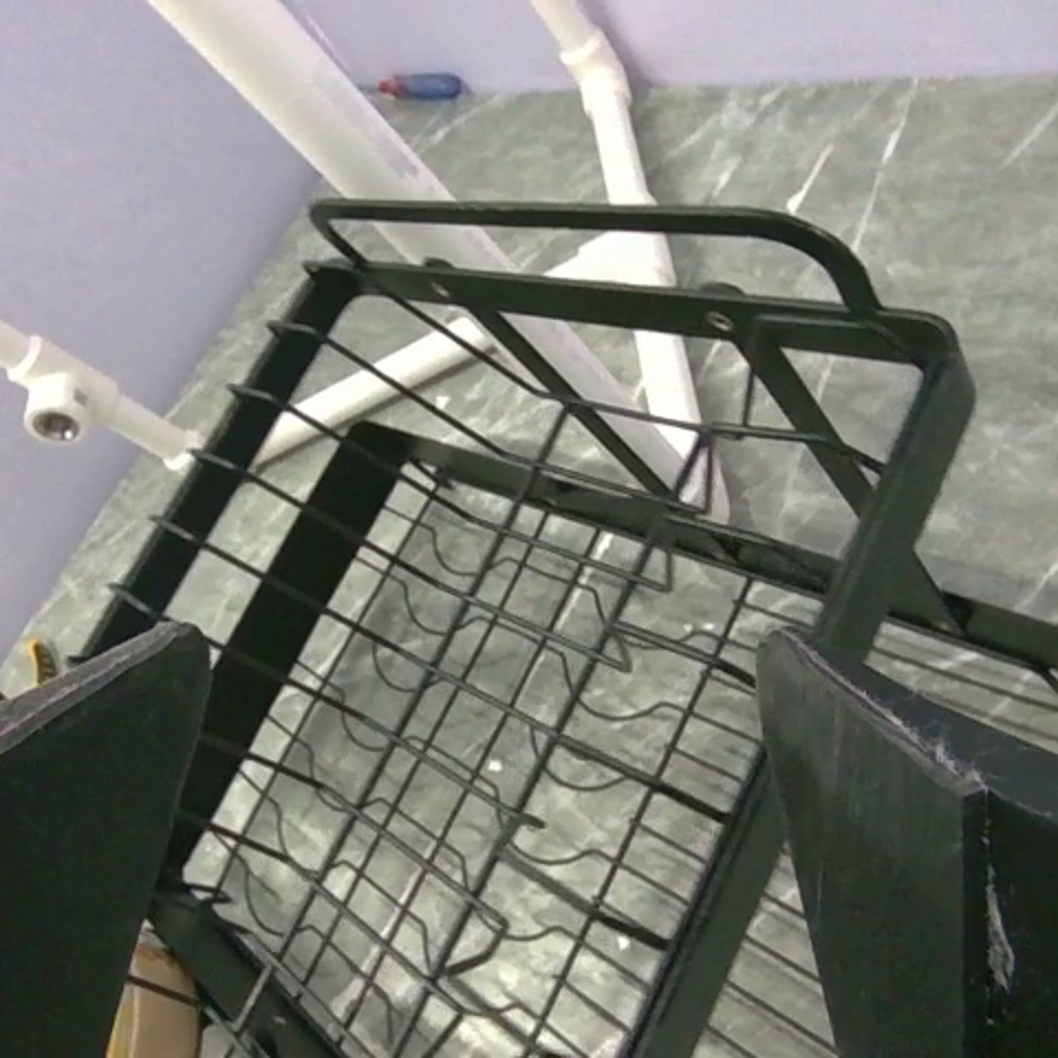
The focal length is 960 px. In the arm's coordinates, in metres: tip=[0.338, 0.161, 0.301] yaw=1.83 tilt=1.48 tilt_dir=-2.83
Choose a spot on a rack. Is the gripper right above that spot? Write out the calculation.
Rack: pixel (574, 605)
Spot straight below the gripper: (917, 949)
Gap right in the picture ≈ -0.133 m
Gap up in the picture ≈ 0.180 m
Picture right, in the arm's axes = (cos(yaw), sin(yaw)) = (cos(1.83), sin(1.83)) = (-0.256, 0.967)
Picture up, in the arm's axes = (-sin(yaw), cos(yaw)) = (-0.967, -0.256)
Move = gap right × picture right + gap up × picture up = -0.133 × (-0.256, 0.967) + 0.180 × (-0.967, -0.256) = (-0.140, -0.175) m
Goal = tip + move = (0.338, 0.161) + (-0.140, -0.175) = (0.198, -0.014) m
Distance to move = √((-0.140)² + (-0.175)²) = 0.224 m
Lined up (within 0.02 m)? 0.224 ≥ 0.02, so no
